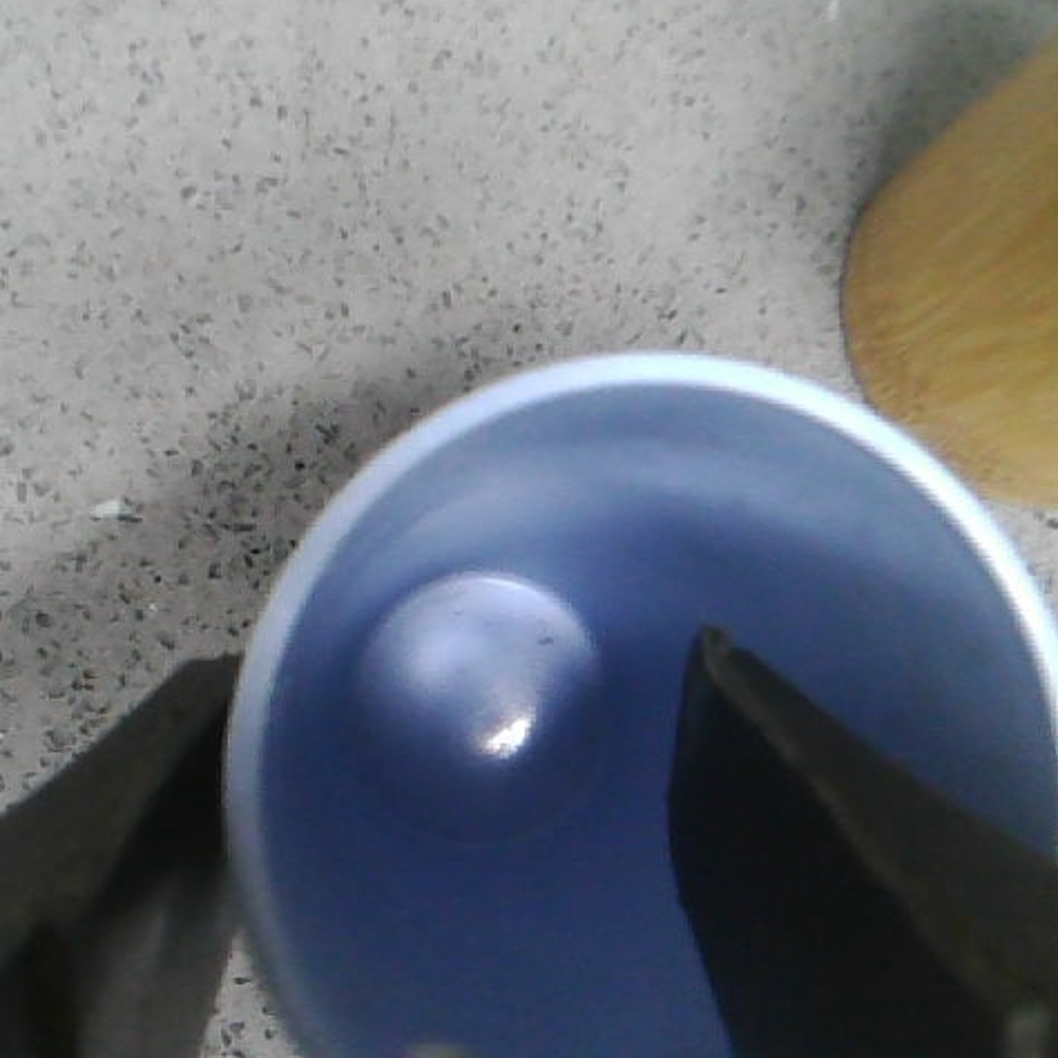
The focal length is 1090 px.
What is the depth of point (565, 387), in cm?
10.1
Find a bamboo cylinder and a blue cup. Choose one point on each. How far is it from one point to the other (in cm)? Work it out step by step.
Bamboo cylinder: at (1012, 266), depth ≈ 17.2 cm
Blue cup: at (451, 746), depth ≈ 17.7 cm
Gap in the image plane ≈ 11.6 cm
Depth gap = 17.7 - 17.2 = 0.5 cm
Total distance = sqrt(gap in the image plane^2 + depth gap^2) = sqrt(11.6^2 + 0.5^2) = 11.6 cm
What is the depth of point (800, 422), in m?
0.106
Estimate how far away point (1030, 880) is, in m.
0.073
